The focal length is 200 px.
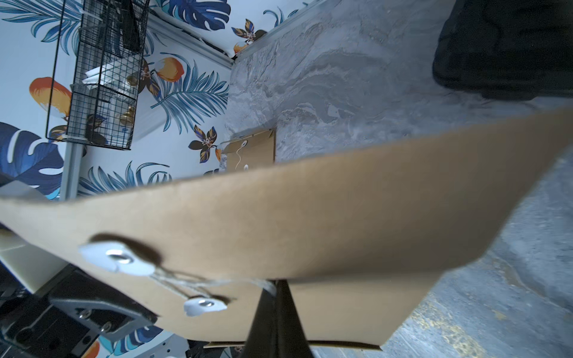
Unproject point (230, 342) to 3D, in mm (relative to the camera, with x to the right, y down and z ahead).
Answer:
(-50, 167, 215)

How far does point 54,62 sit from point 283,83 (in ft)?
1.84

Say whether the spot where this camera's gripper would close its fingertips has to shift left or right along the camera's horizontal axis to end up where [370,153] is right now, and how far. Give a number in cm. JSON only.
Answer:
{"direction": "right", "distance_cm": 1.9}

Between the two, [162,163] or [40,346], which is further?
[162,163]

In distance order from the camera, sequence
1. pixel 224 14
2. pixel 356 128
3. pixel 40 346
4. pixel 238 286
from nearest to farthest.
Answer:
pixel 238 286 → pixel 40 346 → pixel 356 128 → pixel 224 14

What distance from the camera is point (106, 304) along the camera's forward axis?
0.468ft

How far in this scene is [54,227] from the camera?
0.06 m

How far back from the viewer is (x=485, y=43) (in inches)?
7.80

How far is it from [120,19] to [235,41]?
32.7cm

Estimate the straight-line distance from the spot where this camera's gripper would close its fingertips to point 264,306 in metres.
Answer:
0.02

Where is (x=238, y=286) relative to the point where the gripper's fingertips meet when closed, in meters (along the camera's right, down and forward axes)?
(-0.020, 0.000, 0.003)

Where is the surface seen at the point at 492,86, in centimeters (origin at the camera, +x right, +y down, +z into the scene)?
(22.8, -8.8, 21.2)

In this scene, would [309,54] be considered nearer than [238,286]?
No

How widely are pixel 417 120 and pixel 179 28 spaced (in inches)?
29.36

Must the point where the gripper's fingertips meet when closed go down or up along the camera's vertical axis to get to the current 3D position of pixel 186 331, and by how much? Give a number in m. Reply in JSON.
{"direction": "down", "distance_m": 0.081}

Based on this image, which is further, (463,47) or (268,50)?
(268,50)

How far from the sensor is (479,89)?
0.23m

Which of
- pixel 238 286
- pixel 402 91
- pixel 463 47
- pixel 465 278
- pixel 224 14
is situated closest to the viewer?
pixel 238 286

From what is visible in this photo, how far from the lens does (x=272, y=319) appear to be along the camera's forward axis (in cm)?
6.8

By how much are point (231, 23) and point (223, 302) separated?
2.369 ft

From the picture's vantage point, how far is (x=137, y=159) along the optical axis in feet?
2.05

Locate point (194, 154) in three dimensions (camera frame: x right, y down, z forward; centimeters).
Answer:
(-30.7, -7.2, 73.8)

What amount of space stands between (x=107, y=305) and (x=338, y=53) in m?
0.48

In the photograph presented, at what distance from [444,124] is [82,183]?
2.642 ft

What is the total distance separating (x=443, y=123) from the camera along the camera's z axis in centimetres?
27.5

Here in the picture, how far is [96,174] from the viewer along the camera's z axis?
55.9cm

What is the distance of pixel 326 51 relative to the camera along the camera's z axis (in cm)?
43.3
